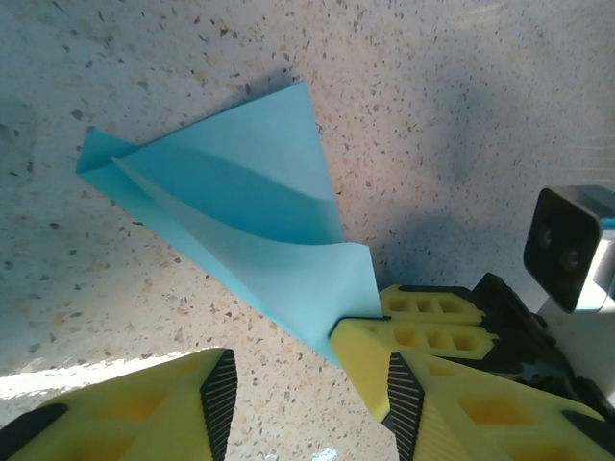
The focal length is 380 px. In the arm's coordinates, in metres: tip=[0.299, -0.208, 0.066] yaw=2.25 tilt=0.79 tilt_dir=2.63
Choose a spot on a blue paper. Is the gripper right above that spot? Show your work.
Blue paper: at (233, 187)
Going straight down, the gripper lands at: (207, 303)
Error right in the image ~ 0.012 m
Error up in the image ~ 0.040 m
Image right, in the arm's axes = (cos(yaw), sin(yaw)) = (cos(2.25), sin(2.25)) = (-0.628, 0.778)
Image up, in the arm's axes = (-sin(yaw), cos(yaw)) = (-0.778, -0.628)
Move = error right * image right + error up * image up = 0.012 * (-0.628, 0.778) + 0.040 * (-0.778, -0.628) = (-0.039, -0.016) m
New position = tip + move = (0.299, -0.208) + (-0.039, -0.016) = (0.260, -0.224) m
Distance to move = sqrt((-0.039)**2 + (-0.016)**2) = 0.042 m
Lined up (within 0.02 m)? 0.042 >= 0.02, so no
